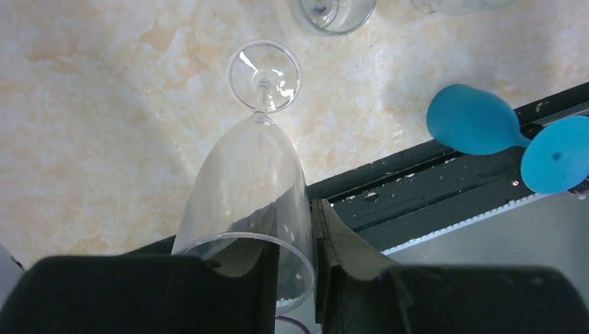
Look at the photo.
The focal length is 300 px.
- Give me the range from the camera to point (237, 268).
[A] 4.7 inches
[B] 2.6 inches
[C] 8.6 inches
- [B] 2.6 inches
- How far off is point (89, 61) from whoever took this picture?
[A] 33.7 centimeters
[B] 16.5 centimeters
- [A] 33.7 centimeters
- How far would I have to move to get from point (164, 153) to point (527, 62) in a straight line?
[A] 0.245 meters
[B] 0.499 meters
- [B] 0.499 meters
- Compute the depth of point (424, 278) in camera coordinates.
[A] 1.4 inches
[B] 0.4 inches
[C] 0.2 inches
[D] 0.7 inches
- [A] 1.4 inches
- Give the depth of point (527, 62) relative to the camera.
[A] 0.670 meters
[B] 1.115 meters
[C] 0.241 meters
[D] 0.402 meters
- [D] 0.402 meters
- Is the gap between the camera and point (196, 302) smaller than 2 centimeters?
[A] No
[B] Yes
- [A] No
